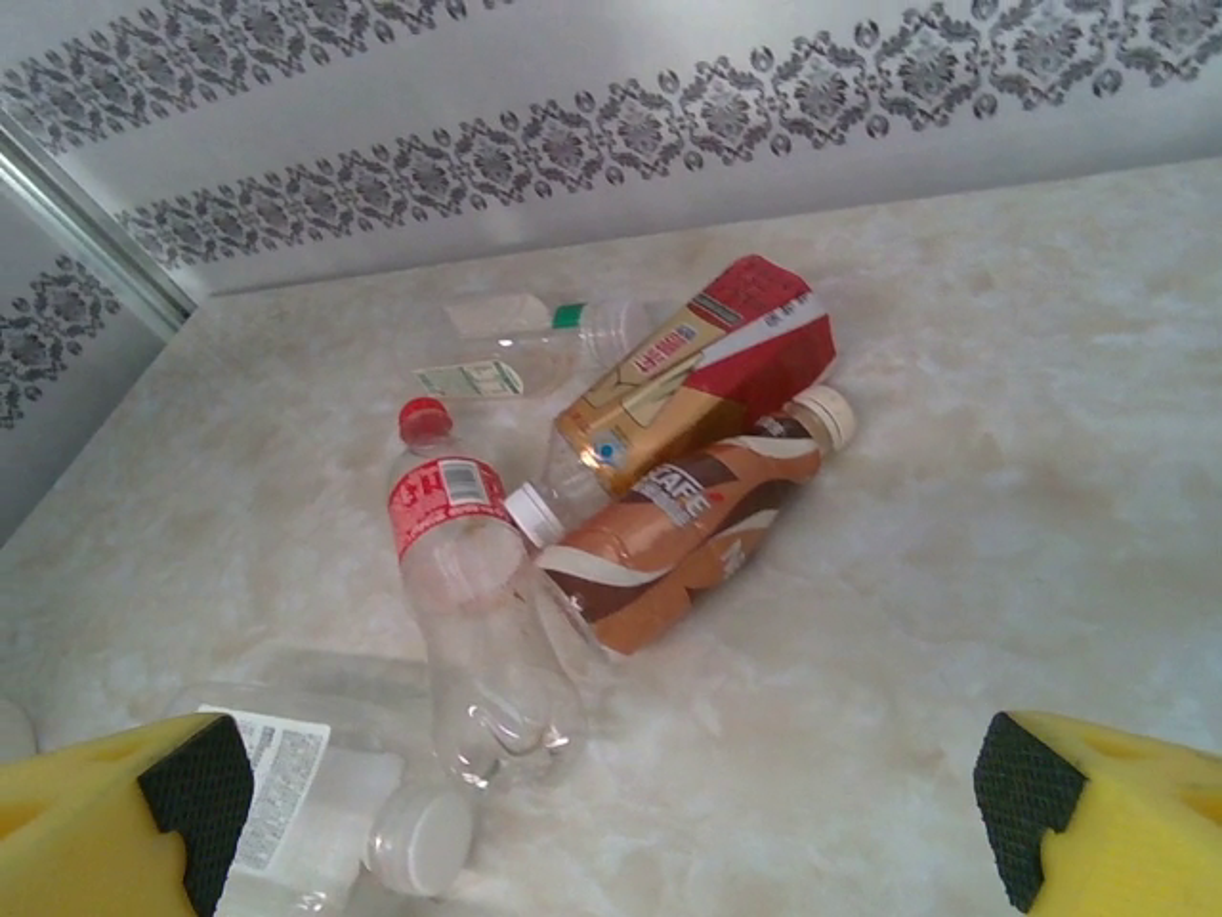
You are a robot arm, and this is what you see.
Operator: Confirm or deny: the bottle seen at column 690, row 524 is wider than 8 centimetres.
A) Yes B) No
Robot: B
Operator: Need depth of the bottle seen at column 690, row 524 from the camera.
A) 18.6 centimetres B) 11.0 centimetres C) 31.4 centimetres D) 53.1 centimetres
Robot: C
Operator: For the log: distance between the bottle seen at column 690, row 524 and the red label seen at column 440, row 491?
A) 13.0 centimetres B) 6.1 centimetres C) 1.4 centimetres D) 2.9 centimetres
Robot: A
